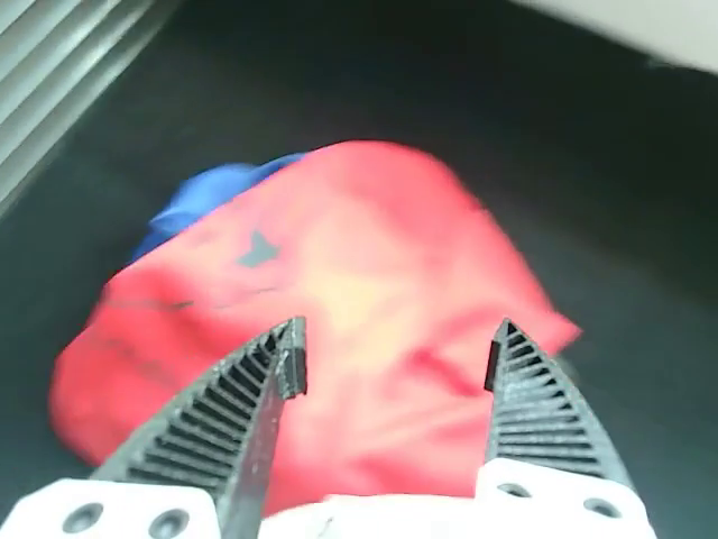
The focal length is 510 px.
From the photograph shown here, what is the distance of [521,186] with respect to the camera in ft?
1.223

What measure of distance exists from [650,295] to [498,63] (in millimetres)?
216

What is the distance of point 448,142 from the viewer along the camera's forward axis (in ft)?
1.295

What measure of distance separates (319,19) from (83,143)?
23.1cm

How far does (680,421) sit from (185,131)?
0.408 meters

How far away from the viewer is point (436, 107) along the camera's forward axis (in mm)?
409

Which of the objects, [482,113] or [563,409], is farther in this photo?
[482,113]

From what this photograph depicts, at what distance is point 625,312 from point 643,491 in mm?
106

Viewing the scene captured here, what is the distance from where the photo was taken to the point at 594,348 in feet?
1.064

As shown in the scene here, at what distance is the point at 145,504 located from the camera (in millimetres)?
72

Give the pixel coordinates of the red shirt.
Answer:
[359, 248]

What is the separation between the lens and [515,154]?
384mm

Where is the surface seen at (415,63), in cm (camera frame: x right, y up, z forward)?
(5.8, 16.6, 42.8)

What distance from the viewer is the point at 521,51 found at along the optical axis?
421mm

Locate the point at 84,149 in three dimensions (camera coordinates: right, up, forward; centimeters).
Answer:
(-22.0, 9.4, 43.0)

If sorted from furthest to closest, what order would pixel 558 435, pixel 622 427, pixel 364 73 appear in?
pixel 364 73
pixel 622 427
pixel 558 435

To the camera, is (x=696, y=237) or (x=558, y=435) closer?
(x=558, y=435)

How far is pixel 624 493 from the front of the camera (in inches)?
2.91
